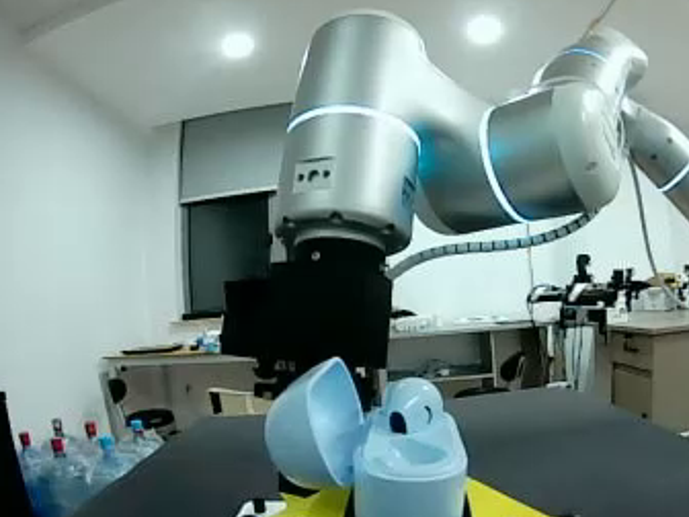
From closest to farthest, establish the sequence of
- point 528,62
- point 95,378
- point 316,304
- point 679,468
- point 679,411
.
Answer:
1. point 316,304
2. point 679,468
3. point 679,411
4. point 95,378
5. point 528,62

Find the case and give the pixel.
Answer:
(392,470)

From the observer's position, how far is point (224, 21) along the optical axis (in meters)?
2.040

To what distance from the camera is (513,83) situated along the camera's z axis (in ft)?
8.942

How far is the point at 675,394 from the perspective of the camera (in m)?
1.412

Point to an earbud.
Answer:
(417,411)

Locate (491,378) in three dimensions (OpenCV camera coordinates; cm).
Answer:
(84.6, 68.9, 233.2)

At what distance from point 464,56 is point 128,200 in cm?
246.5

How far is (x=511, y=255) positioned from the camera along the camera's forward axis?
277.6cm

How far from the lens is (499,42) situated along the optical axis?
7.494 feet

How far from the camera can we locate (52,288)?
6.516 feet

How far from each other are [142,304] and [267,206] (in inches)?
45.78

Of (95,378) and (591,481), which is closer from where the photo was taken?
(591,481)

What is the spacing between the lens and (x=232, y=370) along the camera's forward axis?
2654mm

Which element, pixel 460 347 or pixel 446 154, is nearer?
pixel 446 154

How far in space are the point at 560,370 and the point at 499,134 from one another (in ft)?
8.120

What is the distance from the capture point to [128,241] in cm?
281.1

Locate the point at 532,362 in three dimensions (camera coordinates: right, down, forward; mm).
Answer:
(1141, 619, 2405)

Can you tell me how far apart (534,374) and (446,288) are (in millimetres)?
809
